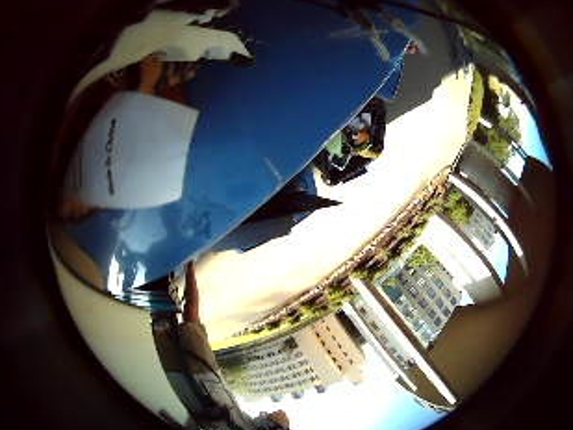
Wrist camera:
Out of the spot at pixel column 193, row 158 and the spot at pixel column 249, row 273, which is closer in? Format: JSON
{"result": "spot at pixel column 193, row 158"}
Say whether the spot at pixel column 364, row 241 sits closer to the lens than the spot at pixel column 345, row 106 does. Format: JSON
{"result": false}
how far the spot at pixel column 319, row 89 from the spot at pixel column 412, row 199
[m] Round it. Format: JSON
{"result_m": 5.3}
